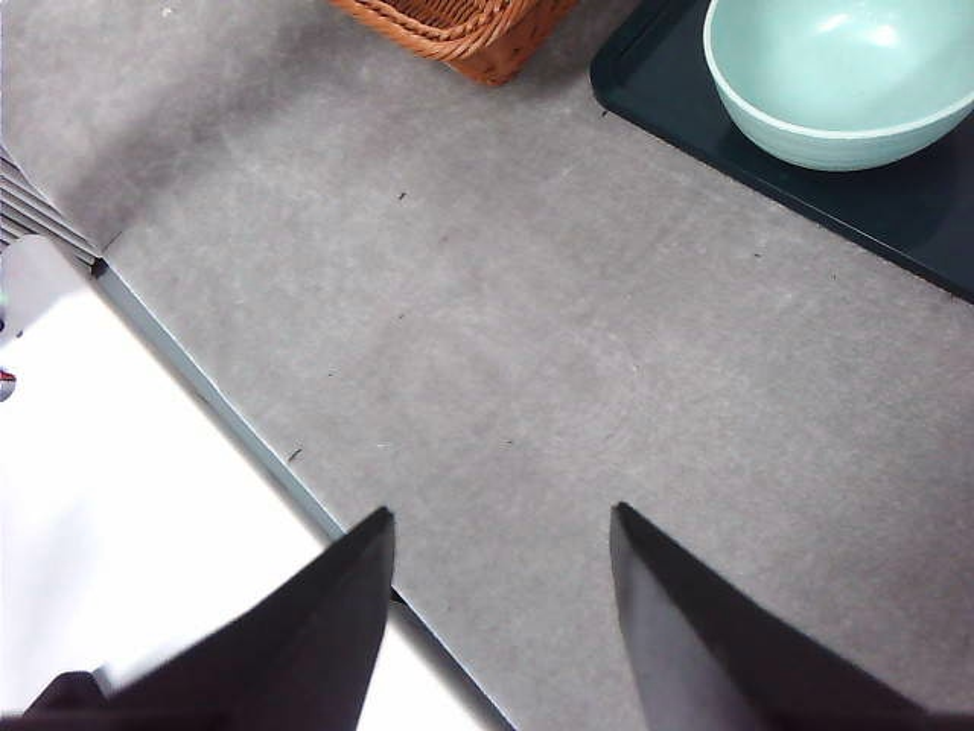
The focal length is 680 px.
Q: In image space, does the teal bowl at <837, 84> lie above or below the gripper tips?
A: above
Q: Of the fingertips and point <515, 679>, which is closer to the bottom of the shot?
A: point <515, 679>
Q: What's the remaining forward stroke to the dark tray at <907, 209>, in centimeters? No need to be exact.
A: 20
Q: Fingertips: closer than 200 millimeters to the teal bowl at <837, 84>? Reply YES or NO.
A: NO
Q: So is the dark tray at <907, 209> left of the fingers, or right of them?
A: right
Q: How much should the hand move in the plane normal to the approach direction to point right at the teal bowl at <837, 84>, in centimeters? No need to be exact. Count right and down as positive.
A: (16, -8)
